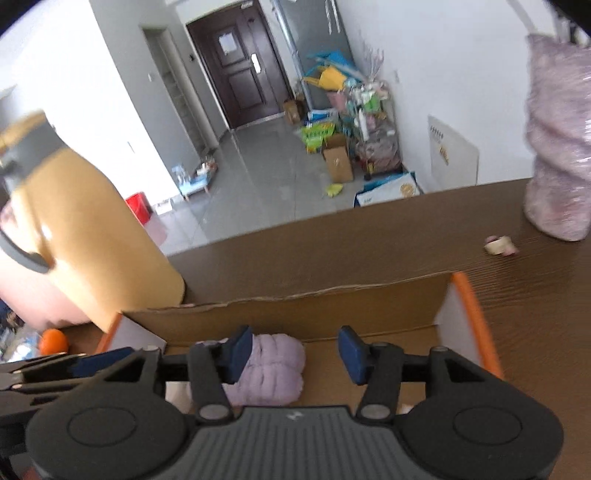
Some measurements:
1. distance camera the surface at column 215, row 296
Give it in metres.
It's about 0.327 metres away.
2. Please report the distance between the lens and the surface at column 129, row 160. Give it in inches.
It's about 84.7 inches away.
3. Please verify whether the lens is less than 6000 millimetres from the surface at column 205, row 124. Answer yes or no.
Yes.
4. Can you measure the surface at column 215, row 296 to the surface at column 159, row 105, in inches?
Straight line: 112.9 inches.
